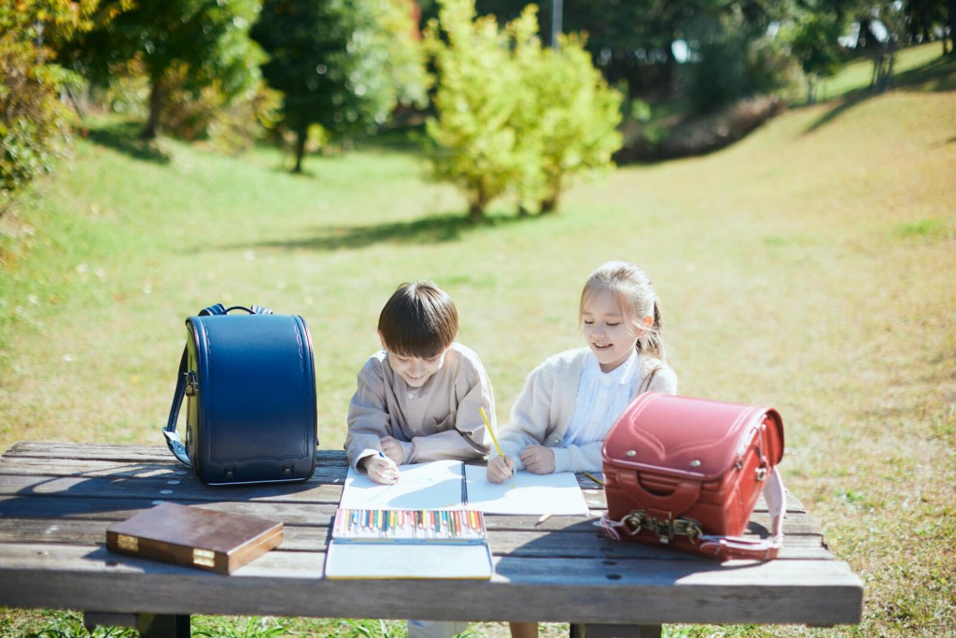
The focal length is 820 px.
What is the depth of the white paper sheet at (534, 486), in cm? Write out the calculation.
Endpoints: (466, 489), (584, 498)
Actual size ≈ 34.2 cm
Apparent size = √((584 − 466)² + (498 − 489)²) = 118 px
Distance = focal length × actual size ÷ apparent size = 820 × 34.2 ÷ 118 = 237.7 cm
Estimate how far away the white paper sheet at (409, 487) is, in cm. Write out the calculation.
Endpoints: (344, 484), (465, 484)
Actual size ≈ 34.9 cm
Apparent size = 465 − 344 = 121 px
Distance = focal length × actual size ÷ apparent size = 820 × 34.9 ÷ 121 = 236.5 cm
